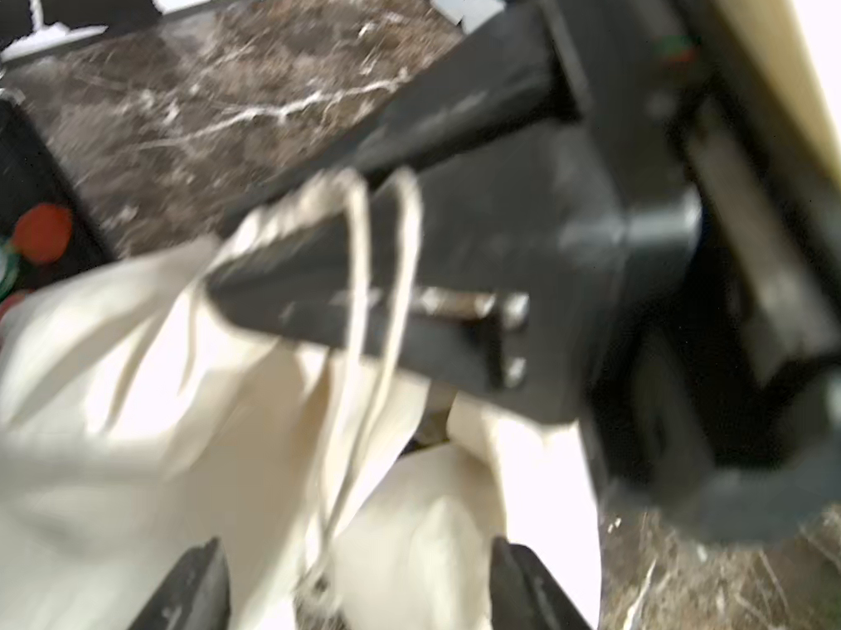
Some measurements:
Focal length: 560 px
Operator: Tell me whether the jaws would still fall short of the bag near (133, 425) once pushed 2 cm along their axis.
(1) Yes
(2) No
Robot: 1
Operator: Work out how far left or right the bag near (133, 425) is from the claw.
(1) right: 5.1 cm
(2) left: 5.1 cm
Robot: 2
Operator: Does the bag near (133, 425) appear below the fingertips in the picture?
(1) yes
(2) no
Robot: 2
